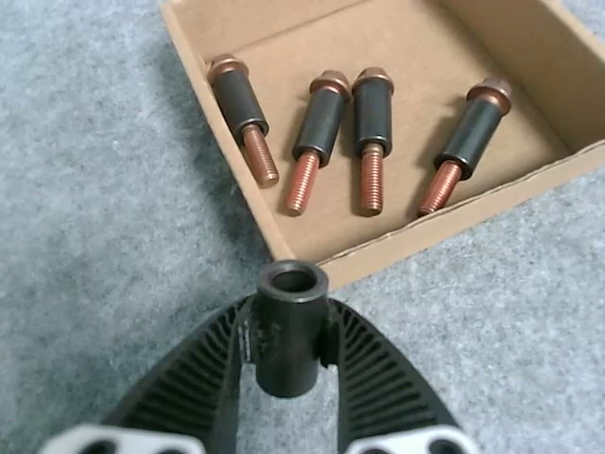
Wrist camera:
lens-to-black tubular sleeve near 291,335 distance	11.2 centimetres
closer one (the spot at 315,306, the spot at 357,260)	The spot at 315,306
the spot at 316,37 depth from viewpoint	23.0 centimetres
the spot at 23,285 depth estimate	18.0 centimetres
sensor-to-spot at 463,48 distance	21.8 centimetres
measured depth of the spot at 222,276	17.6 centimetres
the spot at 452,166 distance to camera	17.5 centimetres
